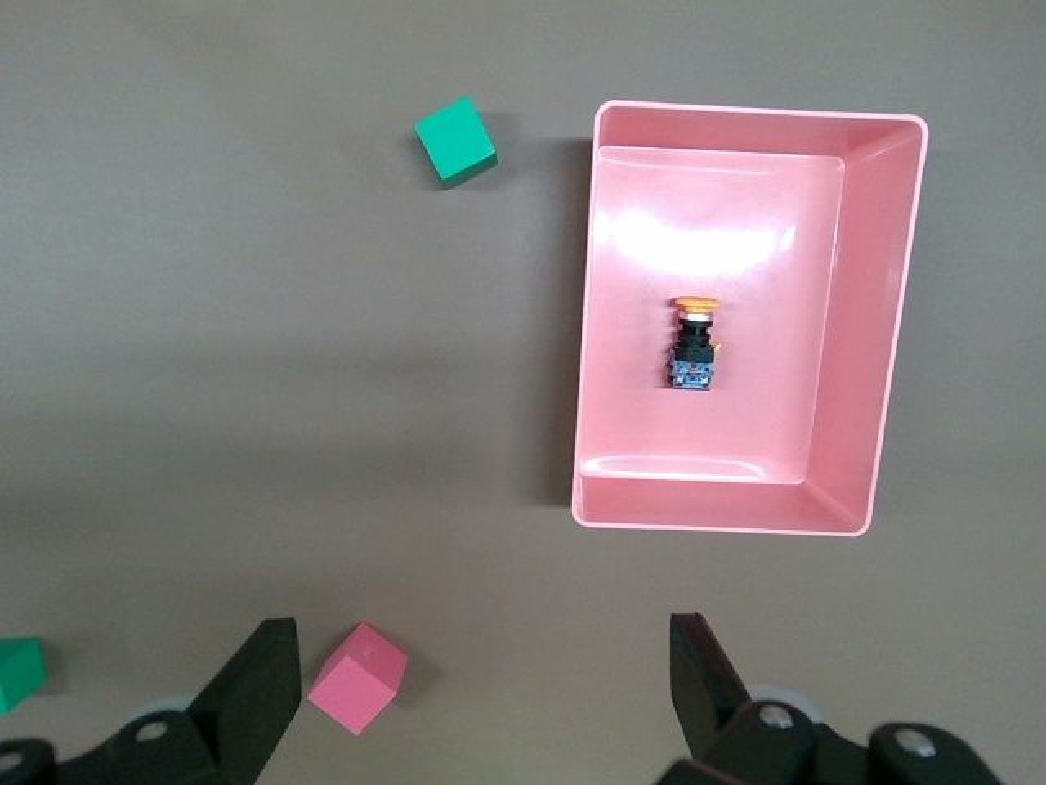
Q1. Someone sharing the camera's viewpoint is told to glance toward the pink tray near x=768, y=211. With 12 o'clock straight ahead, should they glance nearer 3 o'clock or 9 o'clock?
A1. 3 o'clock

Q2. If this photo were flipped top-to-bottom, on which side would the pink tray near x=768, y=211 appear, left or right?
A2. right

